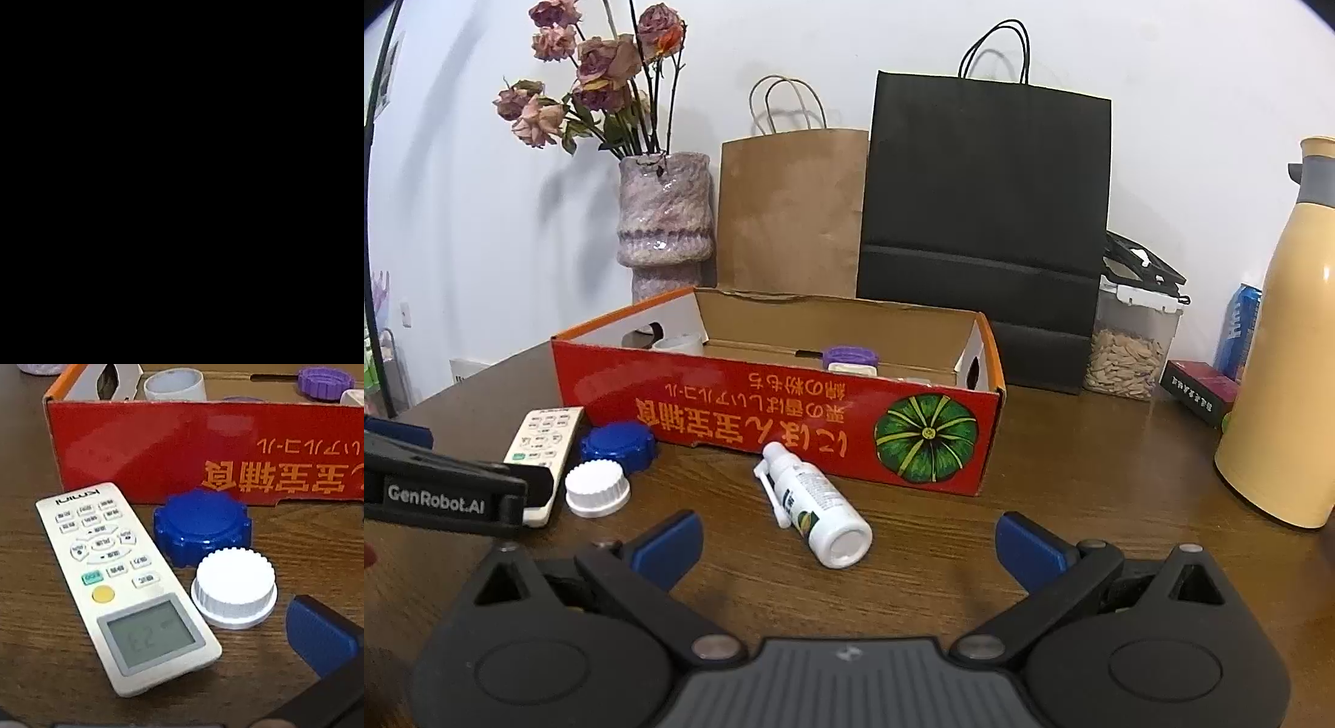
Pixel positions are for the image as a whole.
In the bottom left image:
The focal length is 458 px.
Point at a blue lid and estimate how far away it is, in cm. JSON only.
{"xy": [201, 525], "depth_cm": 23.8}
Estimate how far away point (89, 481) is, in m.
0.279
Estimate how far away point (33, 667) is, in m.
0.190
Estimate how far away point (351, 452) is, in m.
0.242
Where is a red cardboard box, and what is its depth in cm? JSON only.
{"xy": [298, 451], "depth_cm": 24.7}
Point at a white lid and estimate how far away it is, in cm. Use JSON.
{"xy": [235, 588], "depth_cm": 20.1}
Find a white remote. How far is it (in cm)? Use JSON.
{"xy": [123, 580], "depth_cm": 20.8}
